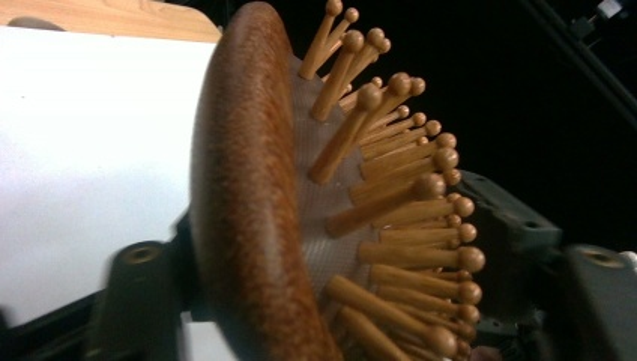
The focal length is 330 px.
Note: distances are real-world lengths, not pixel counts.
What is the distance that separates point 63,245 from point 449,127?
3.240 feet

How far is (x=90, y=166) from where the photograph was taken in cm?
23.7

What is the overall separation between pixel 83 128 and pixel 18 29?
10.4cm

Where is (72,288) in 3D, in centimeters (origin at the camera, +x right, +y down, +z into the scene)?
(-14.4, 6.3, 19.0)

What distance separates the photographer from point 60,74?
0.865 ft

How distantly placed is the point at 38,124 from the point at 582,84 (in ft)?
3.438

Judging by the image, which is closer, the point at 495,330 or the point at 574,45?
the point at 495,330

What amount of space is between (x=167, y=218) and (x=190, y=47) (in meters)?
0.243

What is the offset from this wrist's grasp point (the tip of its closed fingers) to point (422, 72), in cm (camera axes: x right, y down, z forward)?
(30.8, -33.6, 87.8)

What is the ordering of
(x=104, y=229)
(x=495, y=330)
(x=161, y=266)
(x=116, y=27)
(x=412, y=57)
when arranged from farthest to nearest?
(x=412, y=57), (x=116, y=27), (x=104, y=229), (x=495, y=330), (x=161, y=266)

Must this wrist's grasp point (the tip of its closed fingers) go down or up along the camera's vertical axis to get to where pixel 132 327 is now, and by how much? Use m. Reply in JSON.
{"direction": "down", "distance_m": 0.020}

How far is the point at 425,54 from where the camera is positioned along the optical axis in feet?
3.192

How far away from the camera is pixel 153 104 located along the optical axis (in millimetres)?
309

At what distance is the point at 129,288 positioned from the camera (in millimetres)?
70

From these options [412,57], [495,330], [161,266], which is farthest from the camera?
[412,57]

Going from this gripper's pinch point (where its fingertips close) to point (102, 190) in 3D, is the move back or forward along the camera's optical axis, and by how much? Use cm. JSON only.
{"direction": "forward", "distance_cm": 11.9}

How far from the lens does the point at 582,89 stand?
2.645 feet

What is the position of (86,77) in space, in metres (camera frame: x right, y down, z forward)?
(-0.200, -0.089, 0.278)

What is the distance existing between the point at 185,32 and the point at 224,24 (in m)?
1.017

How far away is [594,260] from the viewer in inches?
3.04

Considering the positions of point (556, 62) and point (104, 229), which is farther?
point (556, 62)

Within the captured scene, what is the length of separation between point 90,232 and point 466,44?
991 mm

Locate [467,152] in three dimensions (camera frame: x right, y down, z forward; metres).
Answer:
(0.451, -0.085, 0.981)

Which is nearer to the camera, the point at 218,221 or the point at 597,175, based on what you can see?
the point at 218,221

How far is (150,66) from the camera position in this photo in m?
0.334

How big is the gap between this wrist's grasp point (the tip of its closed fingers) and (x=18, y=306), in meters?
0.187

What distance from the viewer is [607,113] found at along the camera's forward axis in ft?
2.610
